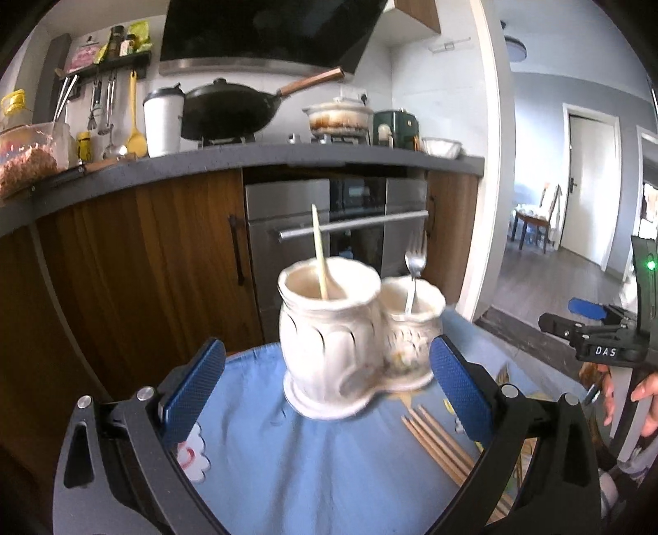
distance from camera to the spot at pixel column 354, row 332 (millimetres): 189
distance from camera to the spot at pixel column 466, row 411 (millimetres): 68
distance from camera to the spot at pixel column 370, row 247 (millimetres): 712
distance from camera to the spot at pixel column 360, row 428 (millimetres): 226
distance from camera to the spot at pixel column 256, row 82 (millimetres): 842
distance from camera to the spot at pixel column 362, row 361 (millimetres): 198
